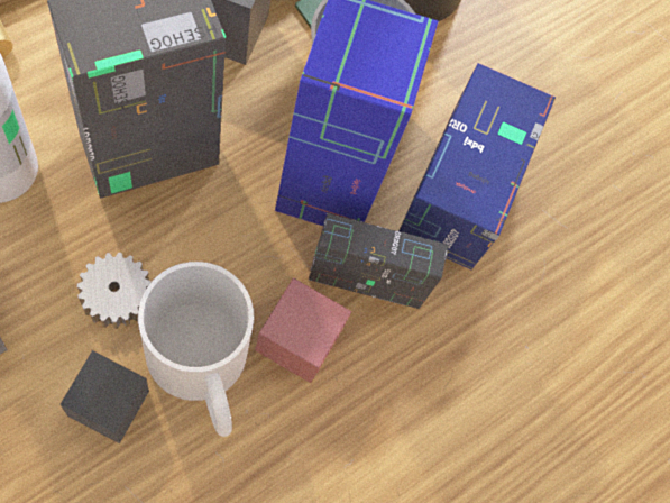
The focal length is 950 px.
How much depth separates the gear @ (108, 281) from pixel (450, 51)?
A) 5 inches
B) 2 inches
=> A
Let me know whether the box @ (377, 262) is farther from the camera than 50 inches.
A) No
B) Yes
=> A
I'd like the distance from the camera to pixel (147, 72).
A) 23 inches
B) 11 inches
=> A
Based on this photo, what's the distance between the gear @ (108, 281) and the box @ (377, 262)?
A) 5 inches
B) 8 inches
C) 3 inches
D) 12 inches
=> B
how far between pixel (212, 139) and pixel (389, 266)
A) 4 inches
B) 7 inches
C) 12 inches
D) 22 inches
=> B
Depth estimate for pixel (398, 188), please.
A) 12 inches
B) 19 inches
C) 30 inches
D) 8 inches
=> C
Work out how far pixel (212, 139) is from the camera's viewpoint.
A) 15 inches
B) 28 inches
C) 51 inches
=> B
